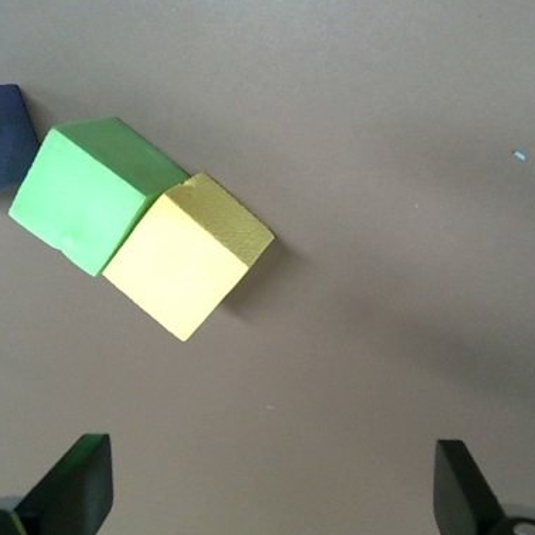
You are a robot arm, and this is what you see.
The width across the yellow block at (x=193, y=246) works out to 2.3 inches.
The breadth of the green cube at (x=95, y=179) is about 2.4 inches.
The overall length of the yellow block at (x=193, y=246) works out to 3.2 inches.
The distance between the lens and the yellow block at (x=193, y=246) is 11.3 inches.
